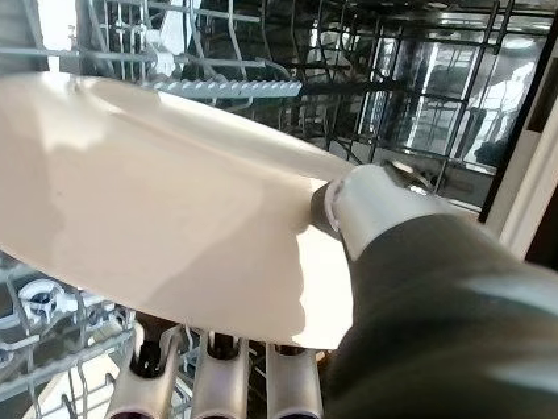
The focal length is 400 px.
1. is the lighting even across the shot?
No, there are bright sunlit patches next to hard shadows.
2. At what distance from the camera does point 266,262 appear?
Point 266,262 sits about 4.4 inches away.
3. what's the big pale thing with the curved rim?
It looks like a plate, cream or off-white.
4. What's the depth of point 76,241 in this frame?
4.1 inches.
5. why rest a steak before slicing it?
Resting helps the meat hold on to its juices when you cut it.
6. Tell me the distance from the viewpoint to point 58,245.
The camera is 4.1 inches from point 58,245.
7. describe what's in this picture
A robotic hand with silver and black fingers is at a large cream plate in front of the wire racks of a dishwasher.
8. distance from camera to the plate near 138,198?
The camera is 4.3 inches from the plate near 138,198.
